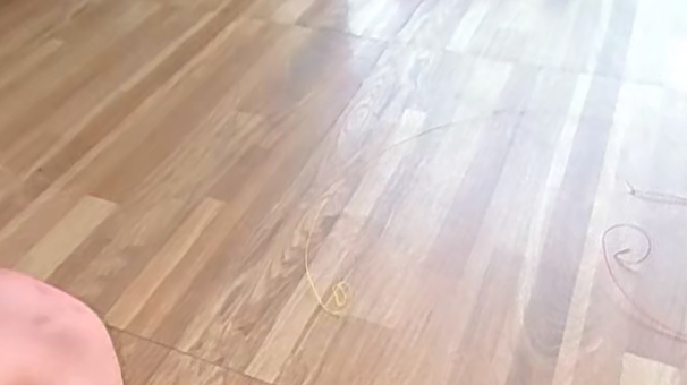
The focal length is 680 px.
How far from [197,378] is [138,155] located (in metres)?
0.381

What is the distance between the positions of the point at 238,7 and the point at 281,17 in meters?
0.073

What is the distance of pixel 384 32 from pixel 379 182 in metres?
0.370

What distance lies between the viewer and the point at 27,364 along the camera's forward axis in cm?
36.7

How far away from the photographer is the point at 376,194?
0.768 meters

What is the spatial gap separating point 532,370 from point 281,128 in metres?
0.460

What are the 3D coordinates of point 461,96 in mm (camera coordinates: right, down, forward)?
(160, -129, 915)

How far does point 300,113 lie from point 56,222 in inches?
13.33

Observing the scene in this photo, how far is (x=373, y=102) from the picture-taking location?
3.039 ft

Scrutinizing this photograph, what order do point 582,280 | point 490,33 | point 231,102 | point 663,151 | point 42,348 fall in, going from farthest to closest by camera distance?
point 490,33, point 231,102, point 663,151, point 582,280, point 42,348

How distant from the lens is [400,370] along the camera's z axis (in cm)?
60.1

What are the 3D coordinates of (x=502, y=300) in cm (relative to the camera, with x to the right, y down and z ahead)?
(15.3, 10.4, 65.0)

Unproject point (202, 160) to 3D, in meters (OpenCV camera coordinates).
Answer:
(-0.174, -0.040, 0.836)

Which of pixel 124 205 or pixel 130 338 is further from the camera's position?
pixel 124 205

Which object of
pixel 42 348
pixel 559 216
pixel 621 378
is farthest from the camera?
pixel 559 216

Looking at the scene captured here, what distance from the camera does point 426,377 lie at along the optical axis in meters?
0.594

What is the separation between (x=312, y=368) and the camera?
1.970ft

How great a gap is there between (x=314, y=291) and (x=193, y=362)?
0.132 metres

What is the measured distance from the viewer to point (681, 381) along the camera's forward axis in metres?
0.582

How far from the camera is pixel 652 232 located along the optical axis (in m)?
0.708

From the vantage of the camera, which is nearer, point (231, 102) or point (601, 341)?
point (601, 341)

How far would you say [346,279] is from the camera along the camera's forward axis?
2.220 feet
